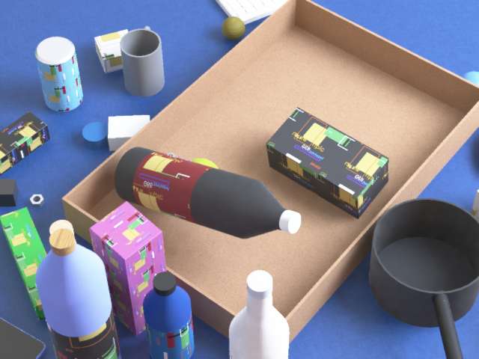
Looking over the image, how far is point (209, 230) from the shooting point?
166.3cm

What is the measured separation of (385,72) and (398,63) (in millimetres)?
42

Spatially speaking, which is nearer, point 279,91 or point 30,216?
point 30,216

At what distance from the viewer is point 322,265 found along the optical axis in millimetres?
1621

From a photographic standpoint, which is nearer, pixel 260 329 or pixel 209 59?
pixel 260 329

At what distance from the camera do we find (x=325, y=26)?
190.7cm

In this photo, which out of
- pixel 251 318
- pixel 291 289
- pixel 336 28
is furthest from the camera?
pixel 336 28

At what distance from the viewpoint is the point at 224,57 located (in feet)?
5.93

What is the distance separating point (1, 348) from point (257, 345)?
0.43m

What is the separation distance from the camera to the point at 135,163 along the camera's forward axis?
1610 millimetres

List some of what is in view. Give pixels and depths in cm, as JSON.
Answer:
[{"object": "box", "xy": [328, 162], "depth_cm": 165.6}, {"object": "pot", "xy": [426, 262], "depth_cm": 162.2}]

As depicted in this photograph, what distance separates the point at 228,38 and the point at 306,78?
16.7 cm

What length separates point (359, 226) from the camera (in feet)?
5.47

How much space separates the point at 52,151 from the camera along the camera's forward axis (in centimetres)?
177.3

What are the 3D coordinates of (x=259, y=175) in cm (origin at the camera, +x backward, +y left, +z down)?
(-173.4, -3.2, -0.7)

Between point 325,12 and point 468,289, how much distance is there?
0.62 metres

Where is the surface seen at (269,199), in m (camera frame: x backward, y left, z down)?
(-1.494, -0.042, 0.028)

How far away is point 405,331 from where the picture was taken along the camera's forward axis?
1.55 meters
